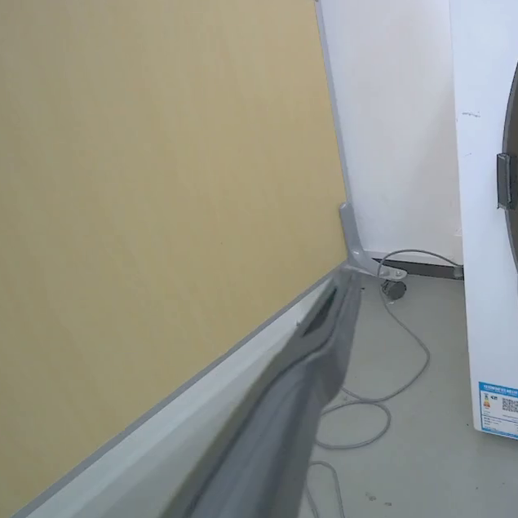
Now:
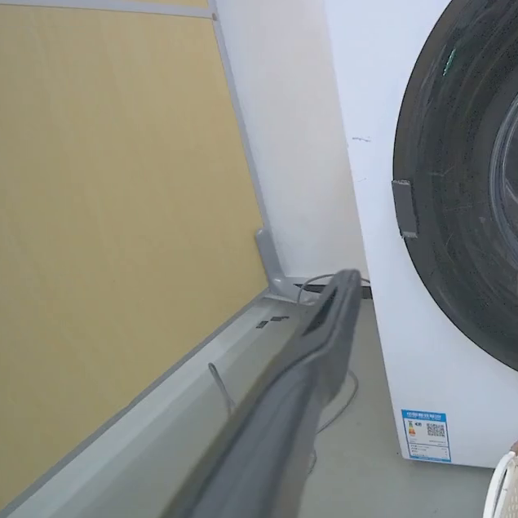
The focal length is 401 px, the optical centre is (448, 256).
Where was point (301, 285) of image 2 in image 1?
[379, 260]
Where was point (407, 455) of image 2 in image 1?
[479, 427]
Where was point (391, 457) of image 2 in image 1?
[462, 427]
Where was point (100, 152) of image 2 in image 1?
[216, 125]
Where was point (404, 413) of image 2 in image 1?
[481, 385]
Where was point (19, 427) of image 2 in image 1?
[138, 364]
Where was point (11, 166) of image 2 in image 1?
[144, 134]
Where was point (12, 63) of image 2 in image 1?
[148, 40]
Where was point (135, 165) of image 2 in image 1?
[243, 138]
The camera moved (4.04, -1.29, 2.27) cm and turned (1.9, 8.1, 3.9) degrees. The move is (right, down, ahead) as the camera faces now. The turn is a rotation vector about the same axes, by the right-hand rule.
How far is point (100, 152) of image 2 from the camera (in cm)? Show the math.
Same point in image 1: (216, 125)
Lens distortion: too large to triangulate
Depth ≈ 68.4 cm
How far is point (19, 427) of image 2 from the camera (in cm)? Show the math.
Same point in image 1: (138, 364)
Lens distortion: too large to triangulate
Depth ≈ 58.6 cm
